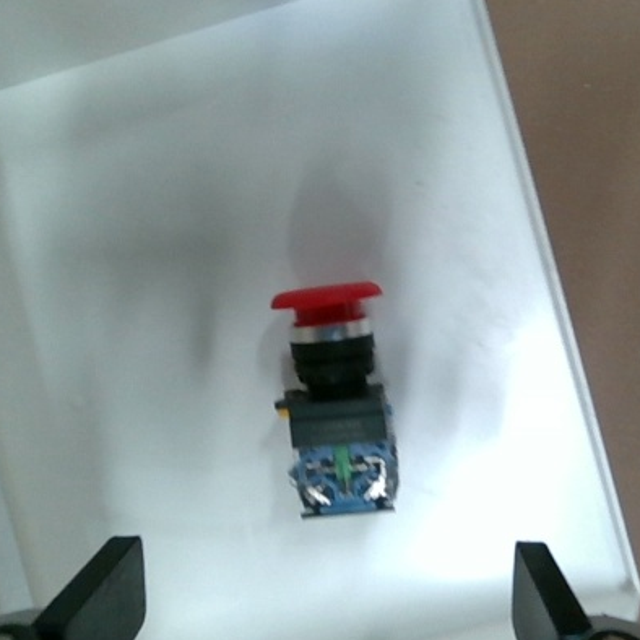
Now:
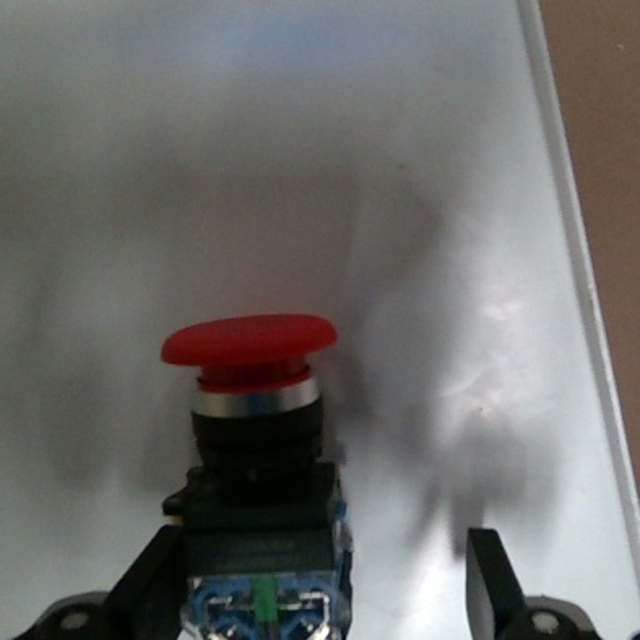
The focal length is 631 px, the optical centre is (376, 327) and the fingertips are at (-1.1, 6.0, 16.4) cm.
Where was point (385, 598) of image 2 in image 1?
[421, 478]
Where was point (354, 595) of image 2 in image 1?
[400, 470]
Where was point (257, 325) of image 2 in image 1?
[329, 287]
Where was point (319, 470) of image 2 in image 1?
[373, 386]
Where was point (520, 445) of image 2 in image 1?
[508, 369]
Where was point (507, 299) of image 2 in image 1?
[495, 269]
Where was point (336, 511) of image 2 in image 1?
[386, 409]
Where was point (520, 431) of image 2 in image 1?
[508, 358]
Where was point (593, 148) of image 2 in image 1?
[550, 160]
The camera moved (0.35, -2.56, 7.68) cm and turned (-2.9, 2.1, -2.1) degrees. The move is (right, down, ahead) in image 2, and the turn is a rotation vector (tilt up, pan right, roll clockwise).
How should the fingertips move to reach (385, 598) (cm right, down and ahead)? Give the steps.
Match in image 1: (421, 478)
Lens distortion: small
Corrected for the turn = (421, 478) rotated by (2.9, -2.1, 2.1) degrees = (393, 445)
Disparity in y = 445 - 598 = -153 px
Pixels from centre = 445 - 327 = 118 px
Depth = (focal length * move down - pixels from centre * move ahead) / disparity = (631 * (-2.56) - 118 * 7.68) / (-153) = (-1615.36 - 906.24) / (-153) = -2521.6 / (-153) = 16.5 cm
Right of the camera = (x - centre x) * depth / focal length = (385 - 376) * 16.5 / 631 = 0.2 cm
Down from the camera = (y - centre y) * depth / focal length = (598 - 327) * 16.5 / 631 = 7.1 cm
Offset = (right, down, depth) - fingertips = (0.2, 7.1, 16.5) - (-1.1, 6.0, 16.4) = (1.3, 1.1, 0.1) cm
Would the fingertips close on that exact spot? maybe
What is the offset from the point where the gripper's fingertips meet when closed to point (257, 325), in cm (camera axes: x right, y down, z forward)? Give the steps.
Match in image 1: (329, 287)
Lens distortion: small
Corrected for the turn = (329, 287) rotated by (2.9, -2.1, 2.1) degrees = (308, 252)
Disparity in y = 252 - 325 = -73 px
Pixels from centre = 252 - 327 = -75 px
Depth = (focal length * move down - pixels from centre * move ahead) / disparity = (631 * (-2.56) - (-75) * 7.68) / (-73) = (-1615.36 - (-576)) / (-73) = -1039.36 / (-73) = 14.2 cm
Right of the camera = (x - centre x) * depth / focal length = (257 - 376) * 14.2 / 631 = -2.7 cm
Down from the camera = (y - centre y) * depth / focal length = (325 - 327) * 14.2 / 631 = 0.0 cm
Offset = (right, down, depth) - fingertips = (-2.7, 0.0, 14.2) - (-1.1, 6.0, 16.4) = (-1.6, -6.0, -2.2) cm
Would the fingertips close on that exact spot? no
